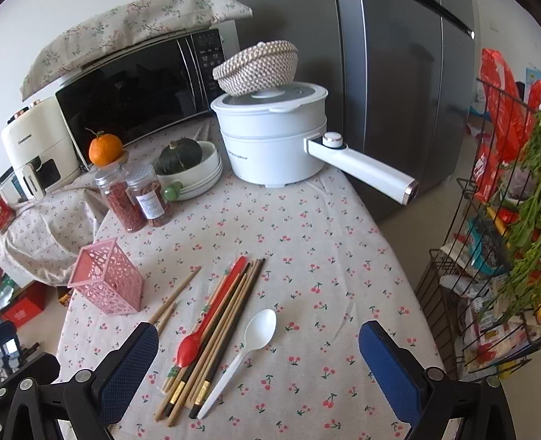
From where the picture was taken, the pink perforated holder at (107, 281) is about 0.255 m away.
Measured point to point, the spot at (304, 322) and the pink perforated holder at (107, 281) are 0.263 m apart.
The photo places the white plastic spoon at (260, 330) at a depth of 0.268 m.
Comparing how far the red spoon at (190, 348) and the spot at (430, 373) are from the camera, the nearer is the spot at (430, 373).
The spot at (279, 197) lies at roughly 0.475 m from the camera.
